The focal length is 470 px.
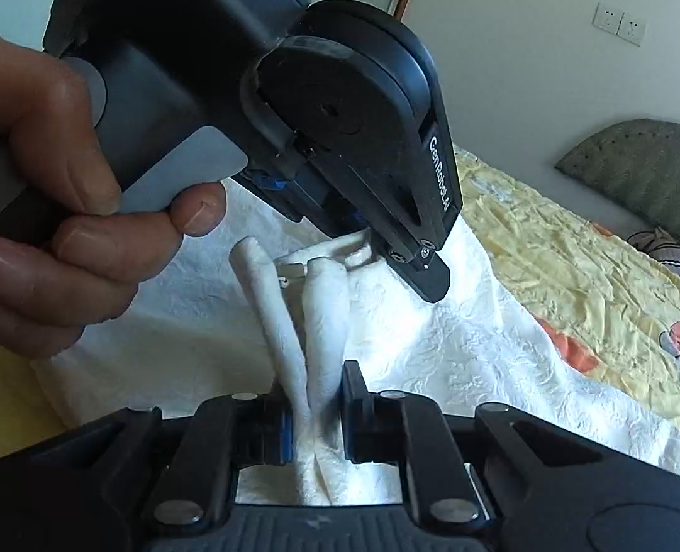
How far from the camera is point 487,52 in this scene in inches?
55.47

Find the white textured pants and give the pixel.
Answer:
(480, 346)

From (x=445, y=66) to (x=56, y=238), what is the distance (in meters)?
1.648

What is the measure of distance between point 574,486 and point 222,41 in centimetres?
11.3

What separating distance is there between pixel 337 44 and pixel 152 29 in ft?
0.145

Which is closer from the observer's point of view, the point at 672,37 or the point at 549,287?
the point at 549,287

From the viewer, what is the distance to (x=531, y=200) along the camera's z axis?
0.693 m

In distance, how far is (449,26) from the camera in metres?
1.453

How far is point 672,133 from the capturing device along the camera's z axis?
3.647 feet

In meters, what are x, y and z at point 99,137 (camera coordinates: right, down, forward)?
(-0.057, -0.033, 0.098)

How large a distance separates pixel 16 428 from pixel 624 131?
5.035 feet

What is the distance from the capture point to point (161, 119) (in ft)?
0.358

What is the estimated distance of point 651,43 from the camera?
1096 mm

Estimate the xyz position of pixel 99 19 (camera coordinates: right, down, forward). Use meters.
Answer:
(-0.057, -0.062, 0.090)

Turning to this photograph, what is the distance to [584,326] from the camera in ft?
1.169

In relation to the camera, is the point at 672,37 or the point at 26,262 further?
the point at 672,37

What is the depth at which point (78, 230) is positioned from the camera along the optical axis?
9.7 centimetres

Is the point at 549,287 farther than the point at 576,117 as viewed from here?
No
